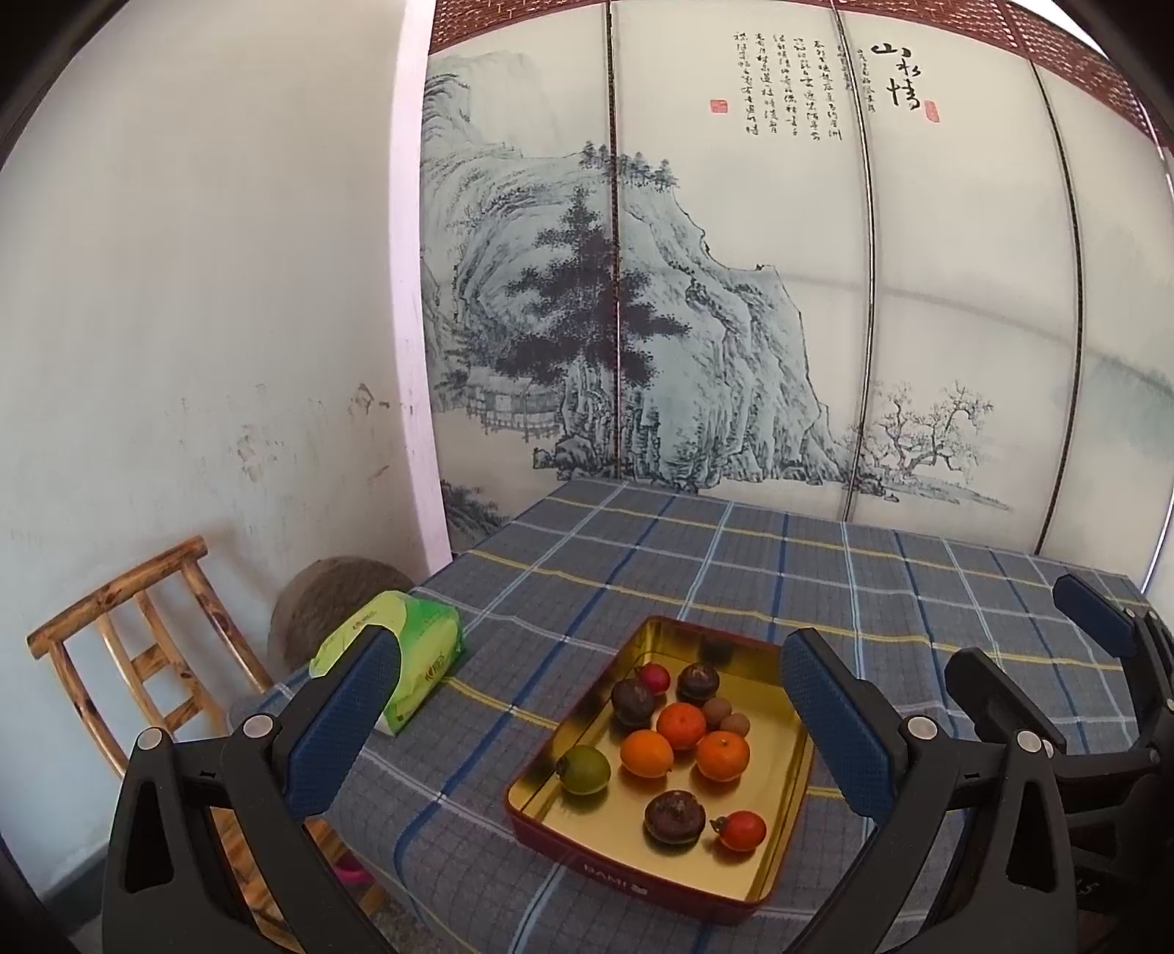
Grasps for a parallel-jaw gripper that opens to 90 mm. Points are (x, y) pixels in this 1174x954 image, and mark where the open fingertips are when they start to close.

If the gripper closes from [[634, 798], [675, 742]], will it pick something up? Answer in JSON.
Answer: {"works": true}

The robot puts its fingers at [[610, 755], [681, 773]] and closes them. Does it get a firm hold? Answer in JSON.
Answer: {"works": true}

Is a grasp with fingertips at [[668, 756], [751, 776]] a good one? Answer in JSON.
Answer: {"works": false, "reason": "blocked"}

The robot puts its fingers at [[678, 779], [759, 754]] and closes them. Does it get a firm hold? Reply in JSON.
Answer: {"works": true}

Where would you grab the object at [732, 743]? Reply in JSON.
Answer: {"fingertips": [[681, 755], [756, 776]]}

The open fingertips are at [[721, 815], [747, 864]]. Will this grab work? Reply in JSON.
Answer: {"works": false, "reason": "blocked"}

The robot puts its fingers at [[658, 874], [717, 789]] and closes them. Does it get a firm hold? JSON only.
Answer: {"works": false, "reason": "blocked"}

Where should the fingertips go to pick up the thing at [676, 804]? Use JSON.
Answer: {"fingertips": [[685, 860], [693, 790]]}

